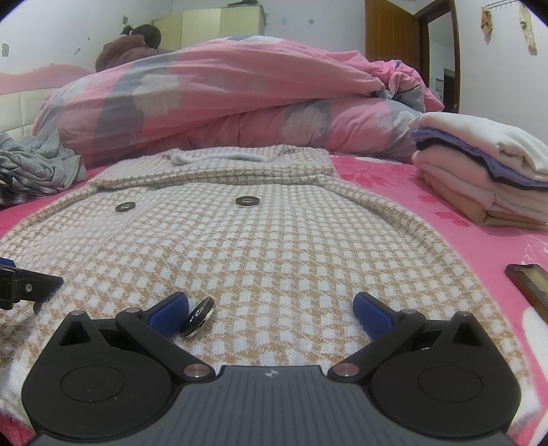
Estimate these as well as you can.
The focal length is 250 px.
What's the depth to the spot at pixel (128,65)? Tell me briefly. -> The spot at pixel (128,65) sits about 49.8 cm away.
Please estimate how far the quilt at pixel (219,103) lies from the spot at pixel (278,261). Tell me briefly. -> 53.1 cm or so.
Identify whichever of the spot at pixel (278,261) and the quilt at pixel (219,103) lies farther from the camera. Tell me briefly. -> Farther: the quilt at pixel (219,103)
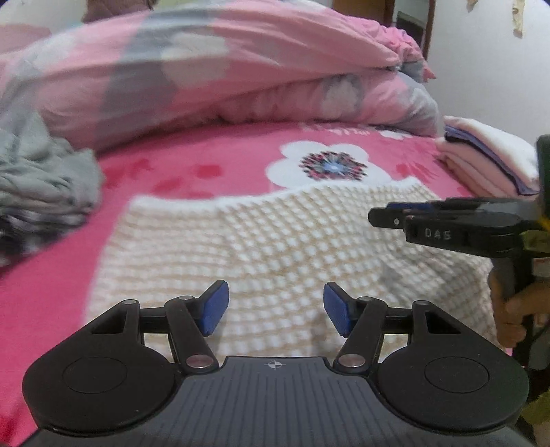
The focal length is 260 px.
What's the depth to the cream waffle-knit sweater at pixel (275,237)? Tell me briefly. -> The cream waffle-knit sweater at pixel (275,237) sits about 22.6 cm away.
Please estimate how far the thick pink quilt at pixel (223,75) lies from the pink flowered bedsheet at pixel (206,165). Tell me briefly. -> 18.4 cm or so.
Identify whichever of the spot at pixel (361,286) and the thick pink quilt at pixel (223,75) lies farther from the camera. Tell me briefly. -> Farther: the thick pink quilt at pixel (223,75)
